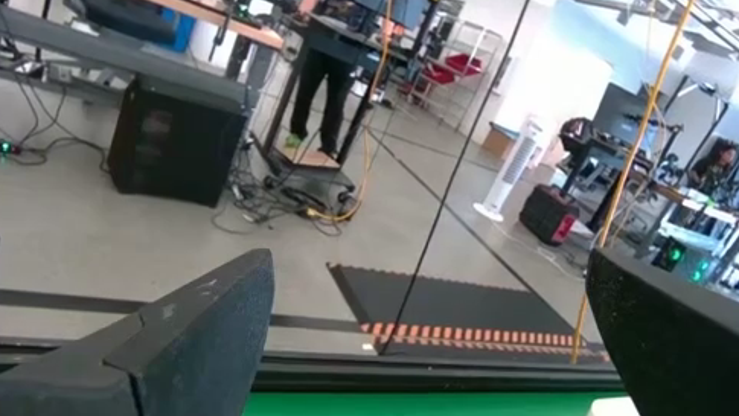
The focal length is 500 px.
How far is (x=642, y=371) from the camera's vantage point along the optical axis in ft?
0.28

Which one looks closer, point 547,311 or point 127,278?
point 127,278

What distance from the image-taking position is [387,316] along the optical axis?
2120mm

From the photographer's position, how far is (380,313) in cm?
212.4

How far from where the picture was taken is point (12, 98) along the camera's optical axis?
248.7 centimetres

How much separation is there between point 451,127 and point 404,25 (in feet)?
7.93

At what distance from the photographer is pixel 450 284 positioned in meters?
2.62

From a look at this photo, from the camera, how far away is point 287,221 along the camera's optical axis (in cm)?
253.5

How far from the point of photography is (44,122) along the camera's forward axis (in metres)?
2.40

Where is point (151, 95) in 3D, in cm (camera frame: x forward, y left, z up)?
(200.7, 88.2, 45.8)

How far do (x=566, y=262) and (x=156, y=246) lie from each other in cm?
305.0

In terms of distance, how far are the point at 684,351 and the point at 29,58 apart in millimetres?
2899

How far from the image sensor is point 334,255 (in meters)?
2.42

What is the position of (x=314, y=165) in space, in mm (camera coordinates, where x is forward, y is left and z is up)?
(3134, 344, 271)

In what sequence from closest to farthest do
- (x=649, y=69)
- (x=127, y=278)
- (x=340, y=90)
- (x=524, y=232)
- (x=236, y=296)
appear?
(x=236, y=296) → (x=127, y=278) → (x=340, y=90) → (x=524, y=232) → (x=649, y=69)

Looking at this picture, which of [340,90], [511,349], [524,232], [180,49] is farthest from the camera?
[524,232]

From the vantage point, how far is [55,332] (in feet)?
4.50

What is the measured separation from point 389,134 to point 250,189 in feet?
7.86

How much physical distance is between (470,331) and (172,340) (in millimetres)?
2300

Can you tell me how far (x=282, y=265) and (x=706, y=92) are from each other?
166.56 inches

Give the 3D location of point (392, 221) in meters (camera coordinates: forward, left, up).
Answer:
(3.111, -0.146, -0.085)

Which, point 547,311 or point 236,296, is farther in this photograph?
point 547,311

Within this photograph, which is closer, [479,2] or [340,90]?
[340,90]
